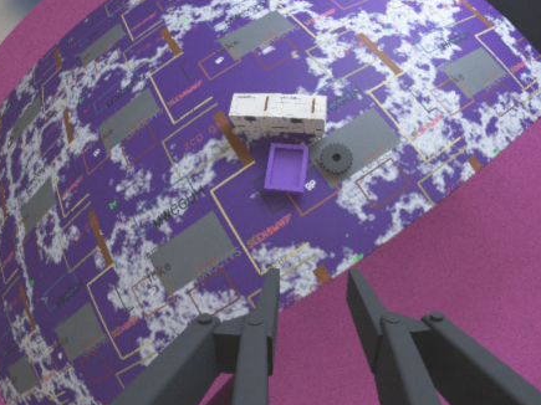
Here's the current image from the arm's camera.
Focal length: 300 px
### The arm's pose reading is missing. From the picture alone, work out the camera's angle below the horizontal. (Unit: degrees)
74 deg

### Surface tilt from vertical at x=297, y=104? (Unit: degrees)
90 deg

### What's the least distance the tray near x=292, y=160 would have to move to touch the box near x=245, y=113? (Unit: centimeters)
3.0 cm

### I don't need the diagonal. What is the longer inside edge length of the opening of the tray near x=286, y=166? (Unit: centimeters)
6.2 cm

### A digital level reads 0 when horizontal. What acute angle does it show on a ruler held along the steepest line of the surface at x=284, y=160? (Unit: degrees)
0 deg

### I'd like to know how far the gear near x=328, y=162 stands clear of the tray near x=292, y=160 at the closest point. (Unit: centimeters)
1.9 cm

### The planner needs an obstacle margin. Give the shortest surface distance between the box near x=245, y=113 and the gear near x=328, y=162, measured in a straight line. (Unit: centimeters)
2.3 cm

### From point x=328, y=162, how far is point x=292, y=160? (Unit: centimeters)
5.8 cm

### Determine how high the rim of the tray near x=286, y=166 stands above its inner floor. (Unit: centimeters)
1.1 cm

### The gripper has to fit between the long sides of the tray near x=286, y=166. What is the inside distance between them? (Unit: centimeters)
4.7 cm

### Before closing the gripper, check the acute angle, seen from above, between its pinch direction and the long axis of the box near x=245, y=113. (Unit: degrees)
6 deg

